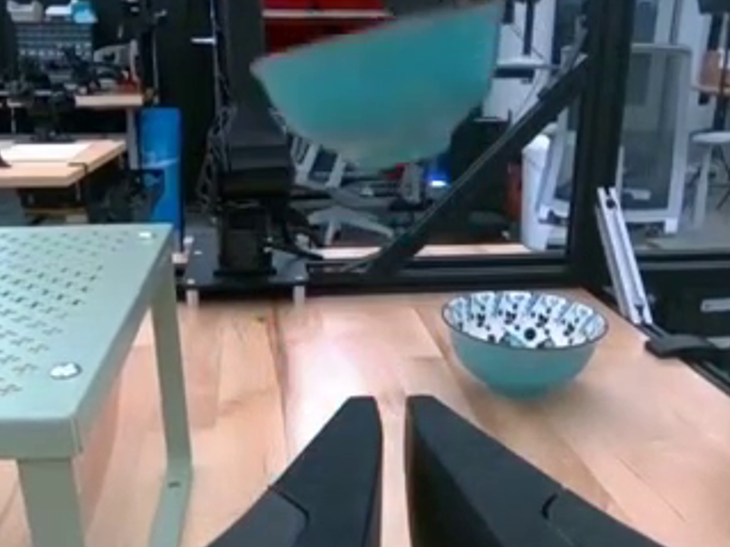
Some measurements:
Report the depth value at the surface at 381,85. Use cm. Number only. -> 30.2
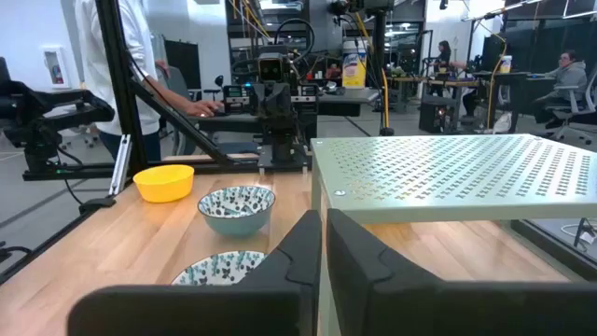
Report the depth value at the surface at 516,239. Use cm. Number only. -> 44.8
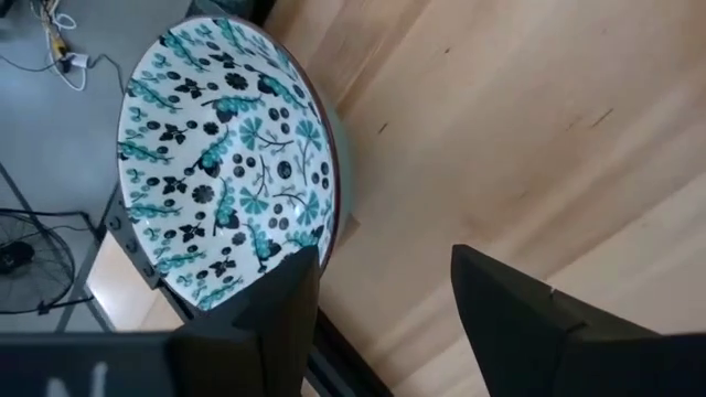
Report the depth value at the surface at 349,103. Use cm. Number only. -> 16.8
